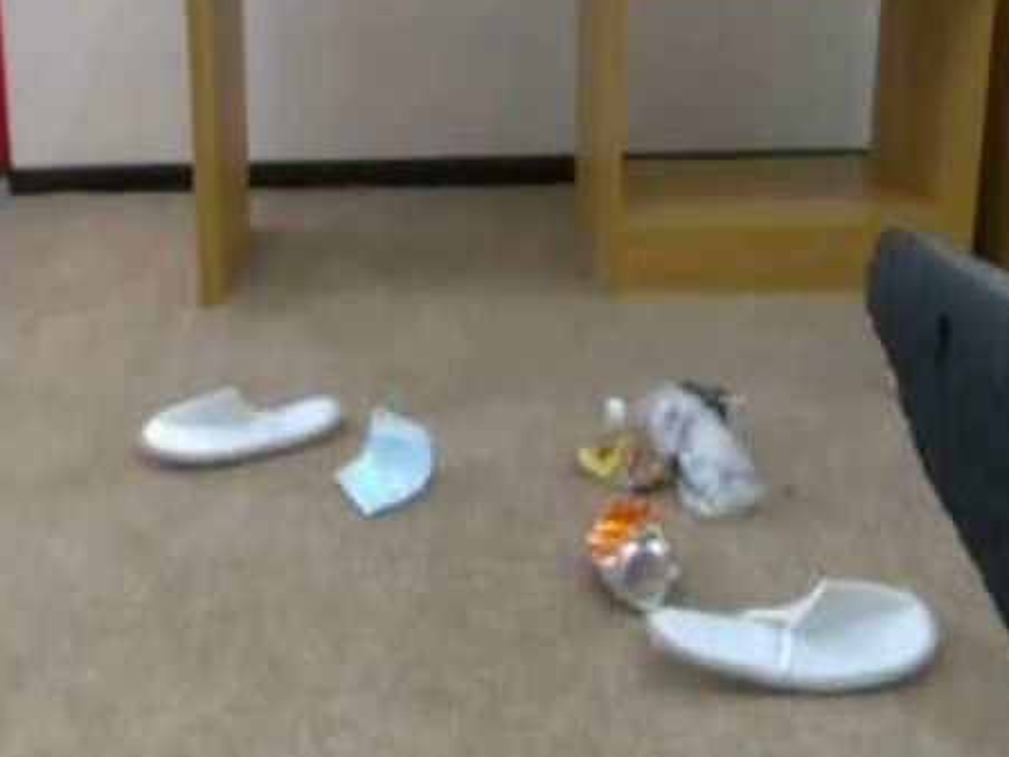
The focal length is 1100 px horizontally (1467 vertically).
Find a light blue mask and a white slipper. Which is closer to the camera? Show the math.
Light blue mask: pixel (388, 471), depth ≈ 123.8 cm
White slipper: pixel (854, 636), depth ≈ 93.6 cm
Depths: 93.6 < 123.8
Answer: white slipper
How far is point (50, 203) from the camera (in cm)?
234.2
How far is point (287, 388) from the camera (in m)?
1.48
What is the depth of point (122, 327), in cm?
170.8
